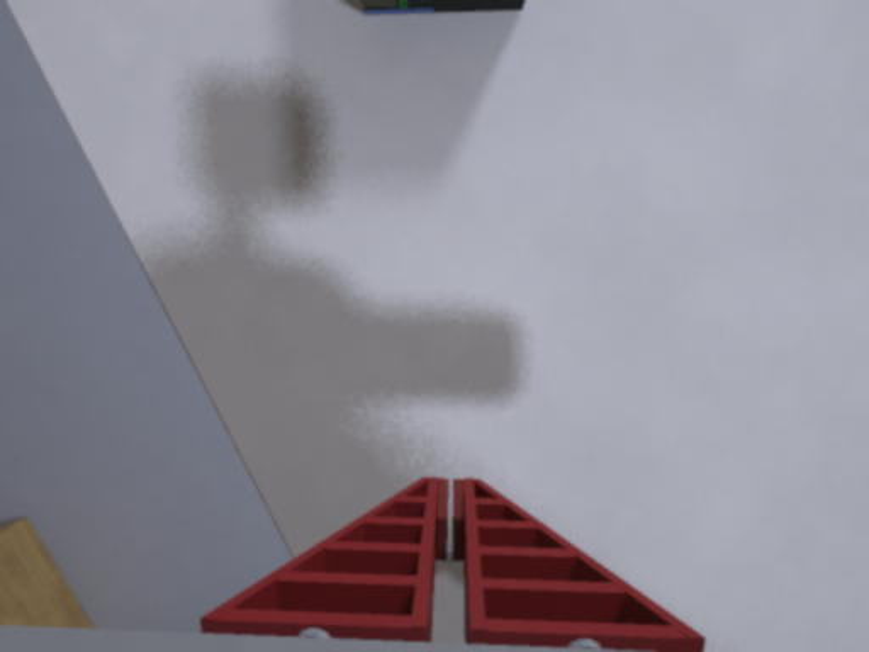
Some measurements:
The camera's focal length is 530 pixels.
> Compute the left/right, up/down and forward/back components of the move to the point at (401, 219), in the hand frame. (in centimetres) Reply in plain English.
The point at (401, 219) is 2.0 cm to the left, 6.0 cm up and 9.7 cm forward.
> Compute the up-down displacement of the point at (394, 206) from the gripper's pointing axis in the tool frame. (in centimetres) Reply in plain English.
Looks like 6.5 cm up.
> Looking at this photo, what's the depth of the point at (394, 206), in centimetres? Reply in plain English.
Depth: 20.5 cm.
